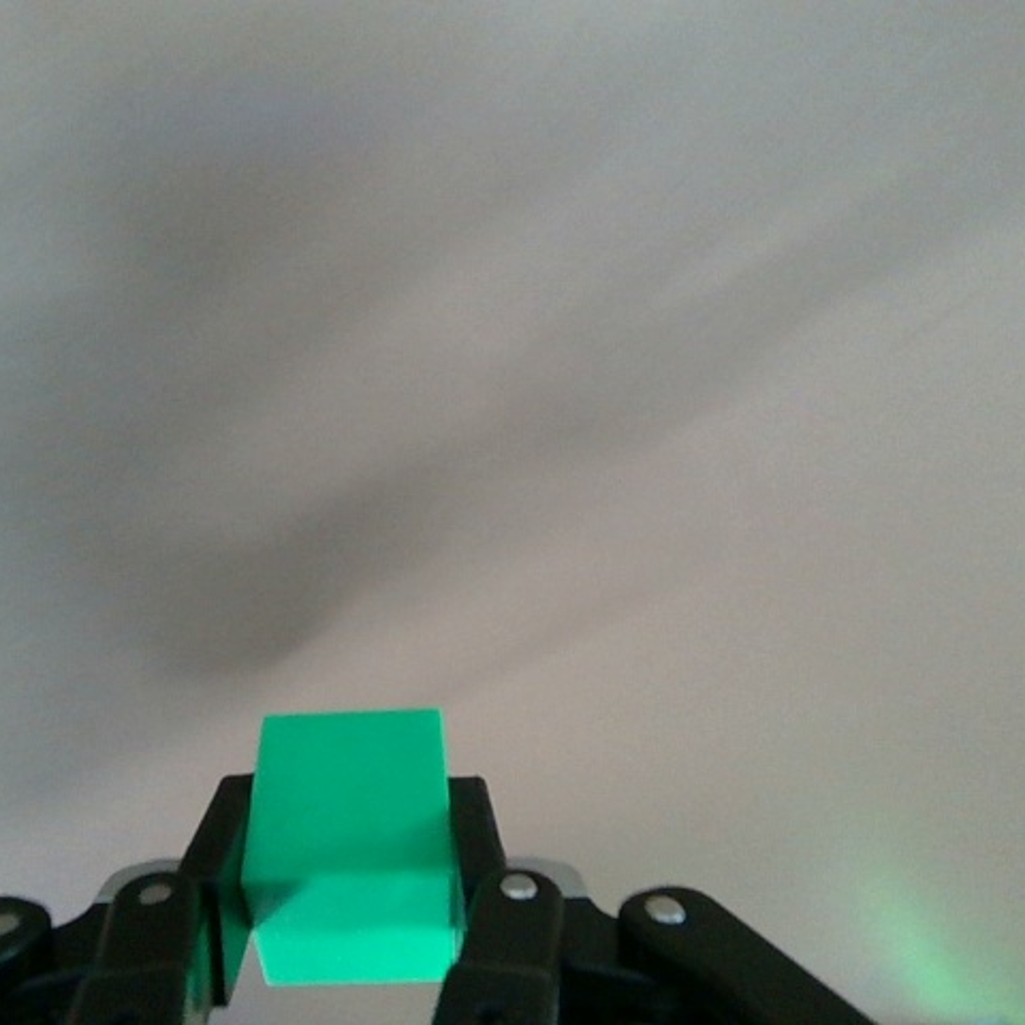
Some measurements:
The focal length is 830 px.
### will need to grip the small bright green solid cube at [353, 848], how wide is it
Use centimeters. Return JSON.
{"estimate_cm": 3.4}

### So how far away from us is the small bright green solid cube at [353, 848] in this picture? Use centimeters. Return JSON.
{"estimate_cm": 13.6}

